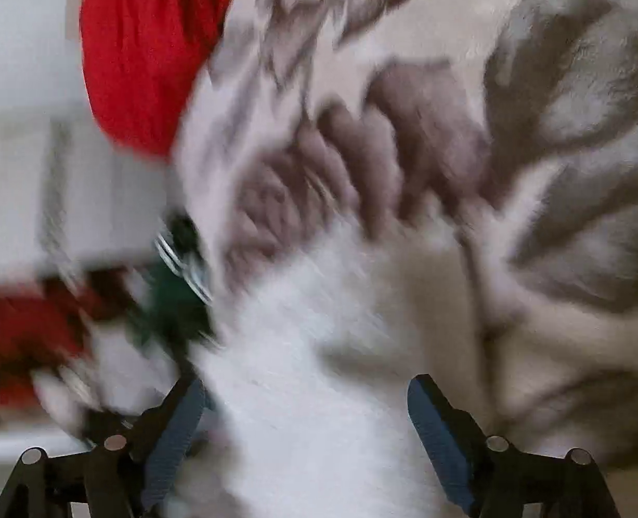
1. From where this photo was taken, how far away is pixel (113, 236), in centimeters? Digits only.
135.6
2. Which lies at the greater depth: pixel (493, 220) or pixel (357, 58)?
pixel (357, 58)
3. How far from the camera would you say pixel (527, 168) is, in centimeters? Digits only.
10.3
